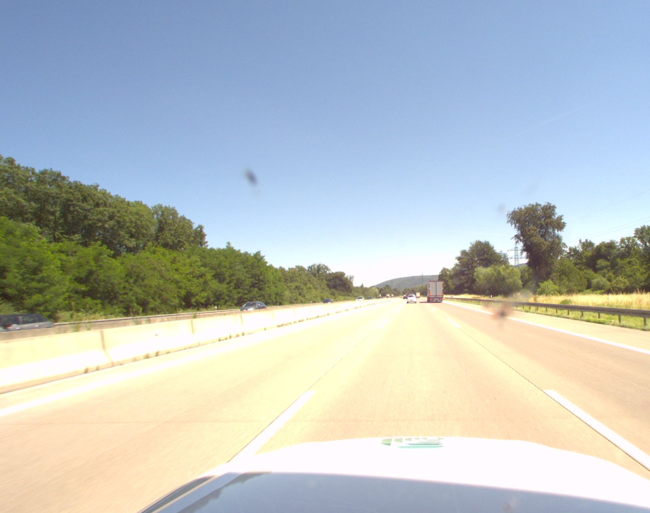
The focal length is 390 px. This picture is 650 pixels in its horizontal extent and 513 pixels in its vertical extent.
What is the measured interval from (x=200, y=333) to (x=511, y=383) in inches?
415

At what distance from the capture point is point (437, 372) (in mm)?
6901

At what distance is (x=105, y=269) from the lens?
4416cm

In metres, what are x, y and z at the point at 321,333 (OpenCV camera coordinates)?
(-0.03, 3.08, 15.84)

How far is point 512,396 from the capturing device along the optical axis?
5.08 meters

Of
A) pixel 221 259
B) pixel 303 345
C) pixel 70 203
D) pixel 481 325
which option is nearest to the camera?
pixel 303 345

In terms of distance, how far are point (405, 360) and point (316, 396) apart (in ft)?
10.8

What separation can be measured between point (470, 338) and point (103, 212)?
91605 mm

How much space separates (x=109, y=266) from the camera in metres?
45.0

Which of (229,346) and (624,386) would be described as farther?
(229,346)

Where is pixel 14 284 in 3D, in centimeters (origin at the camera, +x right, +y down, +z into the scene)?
(-2275, 233, 3508)

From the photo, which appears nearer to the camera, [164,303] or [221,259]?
[164,303]

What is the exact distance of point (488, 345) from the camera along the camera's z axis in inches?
397

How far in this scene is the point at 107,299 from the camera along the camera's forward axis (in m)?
47.1

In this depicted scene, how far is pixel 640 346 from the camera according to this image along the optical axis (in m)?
8.76

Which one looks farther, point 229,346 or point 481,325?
point 481,325

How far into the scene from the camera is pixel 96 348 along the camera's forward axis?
9.67 metres

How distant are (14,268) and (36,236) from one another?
8.91 m

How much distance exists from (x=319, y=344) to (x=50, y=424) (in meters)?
7.37

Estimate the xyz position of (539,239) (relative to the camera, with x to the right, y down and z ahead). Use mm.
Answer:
(44046, -3769, 72623)

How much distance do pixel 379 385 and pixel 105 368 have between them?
21.1 feet

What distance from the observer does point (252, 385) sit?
6.93 metres

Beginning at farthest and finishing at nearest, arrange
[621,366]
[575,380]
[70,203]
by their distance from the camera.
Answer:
[70,203], [621,366], [575,380]
